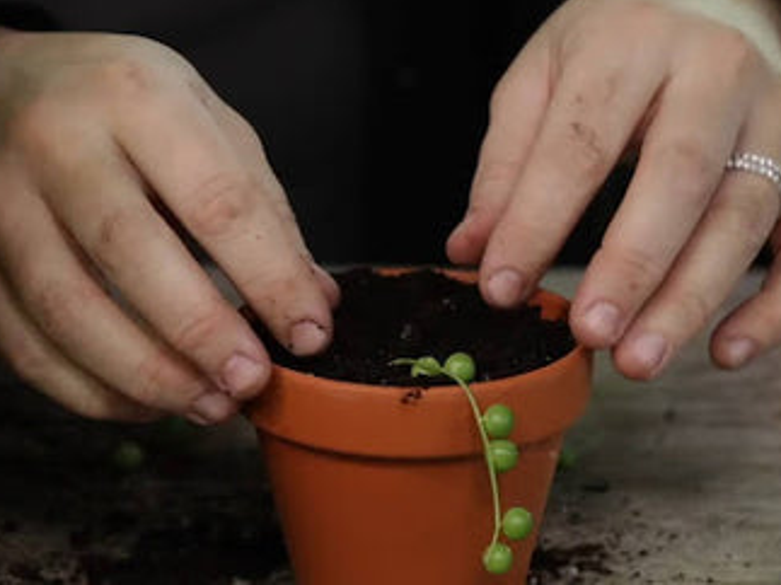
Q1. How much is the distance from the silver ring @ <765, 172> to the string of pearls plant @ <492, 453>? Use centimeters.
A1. Just about 13.4 cm.

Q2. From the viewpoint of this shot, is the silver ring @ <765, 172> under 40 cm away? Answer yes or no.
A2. No.

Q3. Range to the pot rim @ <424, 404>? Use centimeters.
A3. It's roughly 68.6 cm from the lens.

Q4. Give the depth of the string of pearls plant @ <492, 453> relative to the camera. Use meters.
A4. Close to 0.682 m.

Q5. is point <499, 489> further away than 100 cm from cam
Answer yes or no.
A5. No.

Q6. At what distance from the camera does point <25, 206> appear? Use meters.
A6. 0.733 m, roughly.

